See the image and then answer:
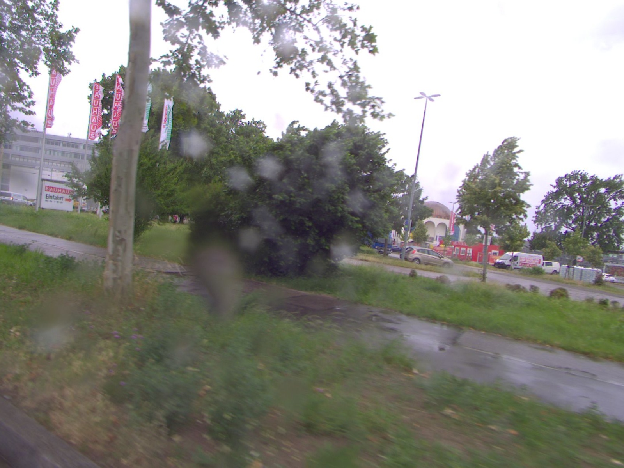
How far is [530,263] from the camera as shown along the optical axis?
1898 inches

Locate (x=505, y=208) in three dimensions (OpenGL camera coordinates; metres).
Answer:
(8.06, 1.00, -16.49)

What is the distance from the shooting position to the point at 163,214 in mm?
18328

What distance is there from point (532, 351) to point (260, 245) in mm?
8372

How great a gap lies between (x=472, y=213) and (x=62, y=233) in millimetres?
18656

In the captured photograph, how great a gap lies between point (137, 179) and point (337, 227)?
7.18 m

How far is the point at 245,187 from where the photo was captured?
449 inches

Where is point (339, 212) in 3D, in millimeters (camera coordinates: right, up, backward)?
(746, 579, -10709)

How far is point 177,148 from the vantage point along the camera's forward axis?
4857 cm

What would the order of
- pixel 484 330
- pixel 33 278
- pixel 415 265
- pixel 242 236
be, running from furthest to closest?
1. pixel 415 265
2. pixel 242 236
3. pixel 484 330
4. pixel 33 278

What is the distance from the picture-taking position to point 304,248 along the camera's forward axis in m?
12.3

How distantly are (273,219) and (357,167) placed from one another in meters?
2.97

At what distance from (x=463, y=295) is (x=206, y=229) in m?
8.59

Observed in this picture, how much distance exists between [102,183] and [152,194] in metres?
2.12

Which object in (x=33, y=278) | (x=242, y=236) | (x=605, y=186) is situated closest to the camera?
(x=33, y=278)

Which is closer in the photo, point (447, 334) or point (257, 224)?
point (447, 334)

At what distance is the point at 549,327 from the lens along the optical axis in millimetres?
9293

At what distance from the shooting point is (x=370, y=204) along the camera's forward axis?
12167 mm

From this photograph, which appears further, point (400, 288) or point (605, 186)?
point (605, 186)

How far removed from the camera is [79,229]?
18.0 metres

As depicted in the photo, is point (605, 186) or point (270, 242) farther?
point (605, 186)

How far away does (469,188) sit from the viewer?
16454mm

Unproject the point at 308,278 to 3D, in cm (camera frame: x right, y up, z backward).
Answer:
(-13, -137, -1226)
